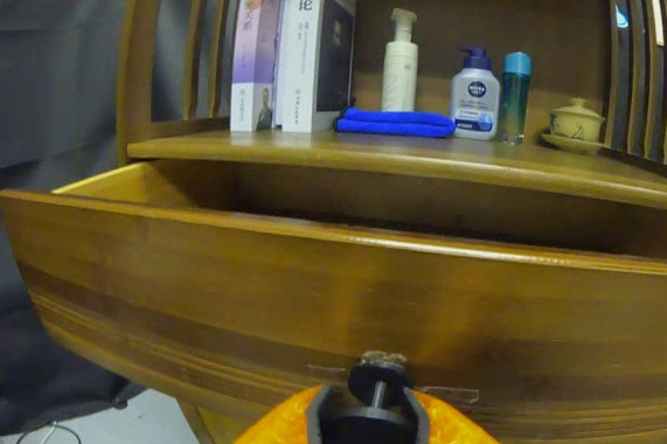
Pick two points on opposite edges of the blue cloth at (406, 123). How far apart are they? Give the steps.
Real size ≈ 13.4 cm
Edges: (338, 120), (456, 126)
Size in pixels = √((456 - 338)² + (126 - 120)²) = 118 px
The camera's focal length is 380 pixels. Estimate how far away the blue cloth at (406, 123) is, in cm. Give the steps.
Distance = focal length · real size / size in pixels = 380 · 13.4 / 118 = 43.2 cm
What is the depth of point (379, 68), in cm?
53.5
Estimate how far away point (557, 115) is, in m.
0.442
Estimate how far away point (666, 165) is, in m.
0.312
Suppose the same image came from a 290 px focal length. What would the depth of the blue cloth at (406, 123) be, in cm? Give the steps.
Distance = focal length · real size / size in pixels = 290 · 13.4 / 118 = 32.9 cm
